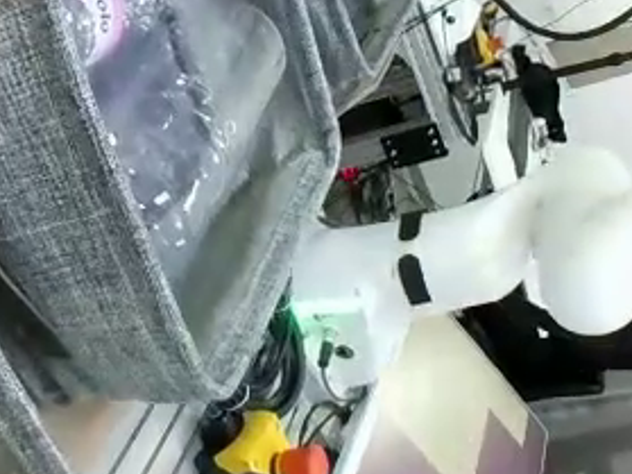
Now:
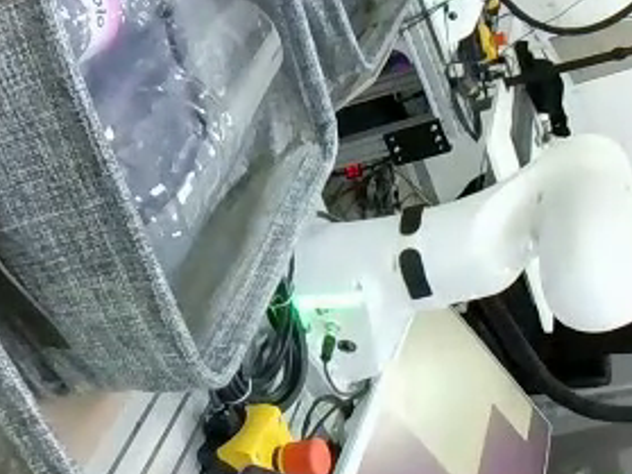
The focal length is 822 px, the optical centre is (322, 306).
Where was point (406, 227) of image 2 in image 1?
[405, 234]
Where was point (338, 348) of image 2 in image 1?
[336, 354]
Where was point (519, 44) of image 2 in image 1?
[516, 48]
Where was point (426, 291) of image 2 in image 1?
[425, 297]
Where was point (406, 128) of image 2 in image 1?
[403, 131]
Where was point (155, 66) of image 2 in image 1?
[158, 72]
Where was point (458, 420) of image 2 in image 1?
[455, 426]
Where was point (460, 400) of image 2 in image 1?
[457, 405]
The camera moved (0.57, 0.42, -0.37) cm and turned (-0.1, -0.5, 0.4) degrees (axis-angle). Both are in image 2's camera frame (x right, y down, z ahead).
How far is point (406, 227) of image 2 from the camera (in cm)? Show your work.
Match in image 1: (405, 234)
Lens distortion: small
Corrected for the turn = (405, 234) rotated by (0.1, 0.5, -0.4) degrees = (412, 232)
Parallax in x = 412 - 406 = 6 px, too small to triangulate
Depth: about 86.9 cm
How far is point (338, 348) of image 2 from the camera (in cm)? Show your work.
Match in image 1: (336, 354)
Lens distortion: small
Corrected for the turn = (336, 354) rotated by (0.1, 0.5, -0.4) degrees = (344, 352)
Parallax in x = 344 - 338 = 6 px, too small to triangulate
Depth: about 94.4 cm
